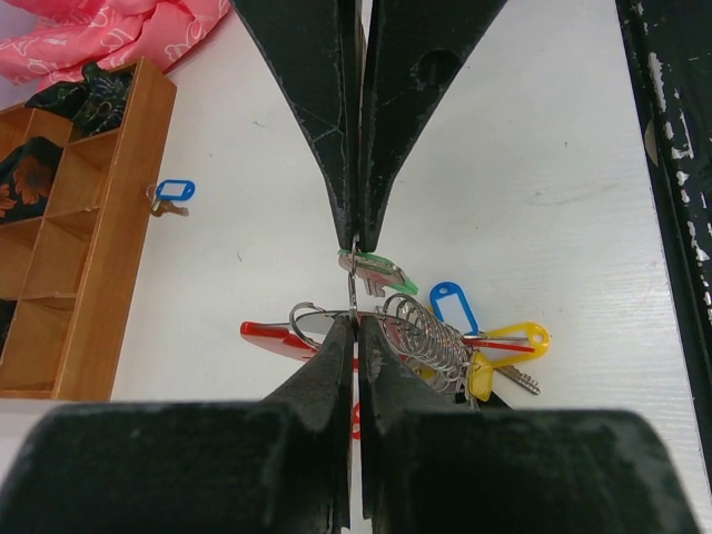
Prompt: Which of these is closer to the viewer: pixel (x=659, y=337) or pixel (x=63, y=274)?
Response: pixel (x=659, y=337)

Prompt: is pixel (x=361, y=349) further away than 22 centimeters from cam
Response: no

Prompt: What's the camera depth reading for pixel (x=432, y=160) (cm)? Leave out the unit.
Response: 32.8

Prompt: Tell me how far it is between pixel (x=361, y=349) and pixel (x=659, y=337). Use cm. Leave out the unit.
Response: 20.7

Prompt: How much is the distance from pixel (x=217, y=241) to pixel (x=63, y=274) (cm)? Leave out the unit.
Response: 18.0

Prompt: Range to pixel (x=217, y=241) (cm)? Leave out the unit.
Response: 38.8

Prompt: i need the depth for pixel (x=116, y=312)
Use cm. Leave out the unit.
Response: 39.2

